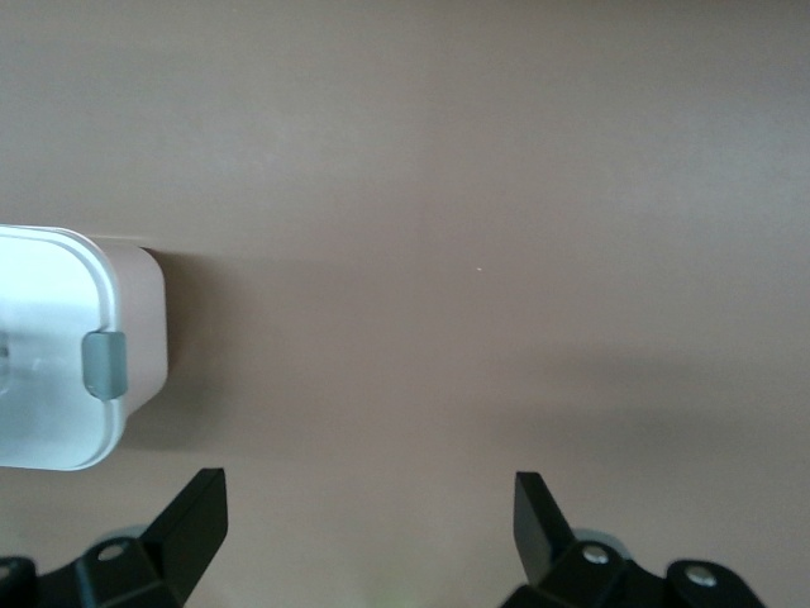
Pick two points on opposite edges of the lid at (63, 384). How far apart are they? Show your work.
True size ≈ 23.3 cm
Opposite edges: (63, 229), (63, 469)
Apparent size = 469 − 229 = 240 px
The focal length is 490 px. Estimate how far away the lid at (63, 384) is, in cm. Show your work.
Distance = focal length × true size / apparent size = 490 × 23.3 / 240 = 47.6 cm
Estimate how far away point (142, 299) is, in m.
0.523
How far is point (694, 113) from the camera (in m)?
0.537
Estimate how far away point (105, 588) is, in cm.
9.7
